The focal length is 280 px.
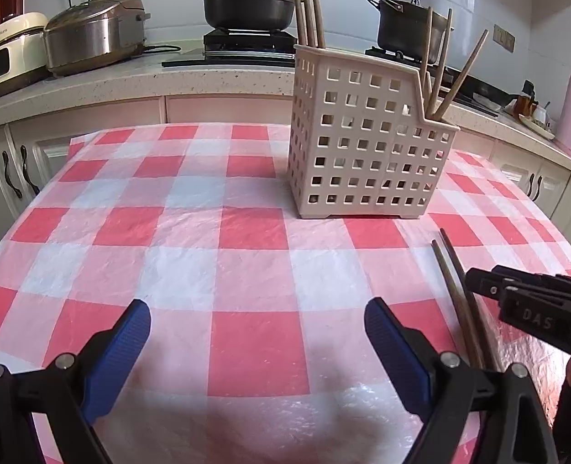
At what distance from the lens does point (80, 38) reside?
410 millimetres

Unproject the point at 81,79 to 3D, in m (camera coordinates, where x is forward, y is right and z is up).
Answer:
(0.385, -0.393, 0.301)

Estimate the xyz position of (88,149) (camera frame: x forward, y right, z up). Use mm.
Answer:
(343, -299, 127)

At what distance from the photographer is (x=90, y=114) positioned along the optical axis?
0.38m

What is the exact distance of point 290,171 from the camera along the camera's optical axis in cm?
28.9

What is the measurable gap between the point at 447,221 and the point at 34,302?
40.7 centimetres

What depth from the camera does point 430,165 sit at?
235 millimetres

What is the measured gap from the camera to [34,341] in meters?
0.12

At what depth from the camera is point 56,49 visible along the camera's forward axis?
0.40m

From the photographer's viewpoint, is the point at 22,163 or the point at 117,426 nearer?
the point at 117,426

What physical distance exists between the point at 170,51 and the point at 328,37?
21.80 inches

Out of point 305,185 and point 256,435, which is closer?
point 256,435

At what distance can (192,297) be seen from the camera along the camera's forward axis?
178 millimetres

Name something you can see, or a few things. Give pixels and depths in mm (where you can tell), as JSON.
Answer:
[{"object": "white cooker", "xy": [15, 48]}, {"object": "speckled kitchen worktop", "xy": [149, 80], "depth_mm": 358}, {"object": "counter", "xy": [177, 255], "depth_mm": 206}, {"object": "steel rice cooker", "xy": [94, 34], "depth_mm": 426}]

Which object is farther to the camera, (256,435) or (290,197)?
(290,197)

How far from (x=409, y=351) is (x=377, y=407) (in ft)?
0.26

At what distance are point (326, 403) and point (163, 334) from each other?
4.13 inches

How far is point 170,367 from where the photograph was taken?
0.14 meters
